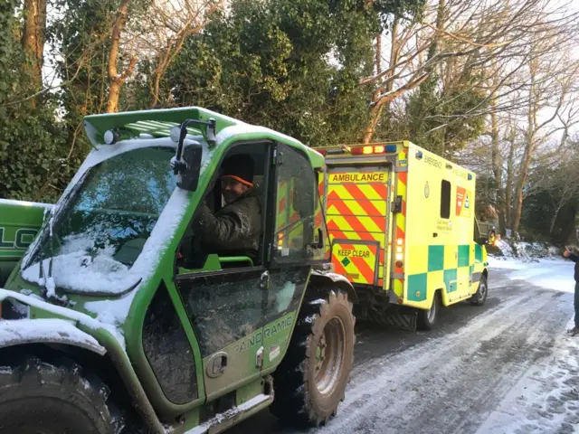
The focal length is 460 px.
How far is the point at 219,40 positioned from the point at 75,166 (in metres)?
3.98

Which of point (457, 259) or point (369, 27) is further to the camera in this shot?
point (369, 27)

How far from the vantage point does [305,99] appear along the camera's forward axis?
36.4 ft

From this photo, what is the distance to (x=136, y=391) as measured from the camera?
2115 millimetres

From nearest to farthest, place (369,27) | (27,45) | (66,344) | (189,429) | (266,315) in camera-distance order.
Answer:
(66,344)
(189,429)
(266,315)
(27,45)
(369,27)

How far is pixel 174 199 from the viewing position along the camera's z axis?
2.53 meters

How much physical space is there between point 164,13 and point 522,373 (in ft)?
28.4

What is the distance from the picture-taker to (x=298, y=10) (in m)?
10.3

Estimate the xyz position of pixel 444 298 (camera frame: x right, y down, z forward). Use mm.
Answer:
(2646, 1396, 7766)

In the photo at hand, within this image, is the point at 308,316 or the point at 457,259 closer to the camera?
the point at 308,316

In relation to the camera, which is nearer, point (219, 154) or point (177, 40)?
point (219, 154)

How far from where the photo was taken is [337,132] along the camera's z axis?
1293 cm

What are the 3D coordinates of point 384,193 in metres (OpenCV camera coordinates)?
(1.32, -0.33, 6.36)

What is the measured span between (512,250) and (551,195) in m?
9.51

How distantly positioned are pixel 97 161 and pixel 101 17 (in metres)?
6.87

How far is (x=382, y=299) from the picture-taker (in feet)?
21.5

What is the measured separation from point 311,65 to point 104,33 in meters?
4.83

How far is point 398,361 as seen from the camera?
5.72 metres

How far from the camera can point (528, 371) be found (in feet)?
18.1

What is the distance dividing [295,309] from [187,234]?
1.31 meters

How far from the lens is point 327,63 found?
1155 centimetres

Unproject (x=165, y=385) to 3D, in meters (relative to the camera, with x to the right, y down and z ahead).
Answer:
(-0.63, 0.86, 2.32)

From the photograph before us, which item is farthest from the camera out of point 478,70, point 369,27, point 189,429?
point 478,70
